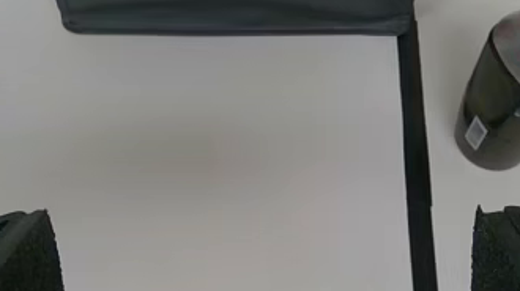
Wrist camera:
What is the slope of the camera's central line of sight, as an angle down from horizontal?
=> 61 deg
